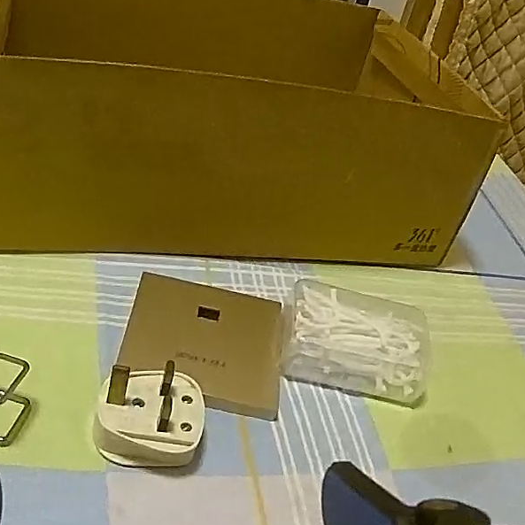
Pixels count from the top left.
(1) To get rid of the white plug with a single half-width crop, which side should I cut away, right or left?
Solution: Left.
(2) Would you advise leaving a smaller empty area for the white plug than for the open cardboard box seen at (224, 166) on a desk?
Solution: Yes.
(3) Is this statement true or false: the white plug is larger than the open cardboard box seen at (224, 166) in real life?
Solution: False.
(4) If x were measured leftward from the right edge, which of the white plug and the image centre would have the higher x, the centre or the object?
Solution: The object.
